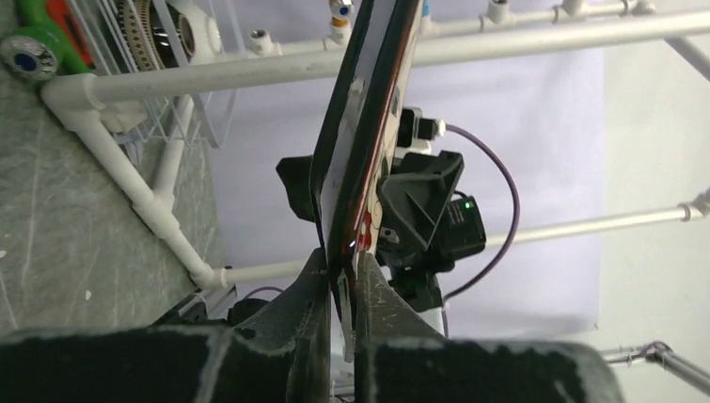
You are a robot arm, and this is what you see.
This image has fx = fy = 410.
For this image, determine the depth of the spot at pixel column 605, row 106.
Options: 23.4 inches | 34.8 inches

34.8 inches

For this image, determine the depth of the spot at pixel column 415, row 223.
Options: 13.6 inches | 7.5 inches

13.6 inches

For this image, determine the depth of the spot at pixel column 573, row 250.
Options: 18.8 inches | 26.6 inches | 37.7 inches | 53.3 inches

37.7 inches

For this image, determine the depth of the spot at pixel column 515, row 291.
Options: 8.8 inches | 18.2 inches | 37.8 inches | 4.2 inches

37.8 inches

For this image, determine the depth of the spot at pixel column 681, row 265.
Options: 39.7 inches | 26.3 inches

39.7 inches

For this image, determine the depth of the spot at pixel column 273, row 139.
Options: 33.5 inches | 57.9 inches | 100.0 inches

33.5 inches

